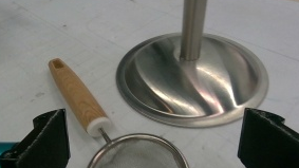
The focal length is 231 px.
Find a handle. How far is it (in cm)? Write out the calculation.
Location: (78, 97)
Endpoints: (67, 103), (88, 90)
Span in the image = sqrt((88 - 67)^2 + (103 - 90)^2) = 25 px
Real span: about 2.1 cm
Depth = focal length * real span / span in the image = 231 * 2.1 / 25 = 19.4 cm
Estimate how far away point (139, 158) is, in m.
0.17
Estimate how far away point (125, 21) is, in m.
0.32
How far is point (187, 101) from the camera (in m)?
0.20
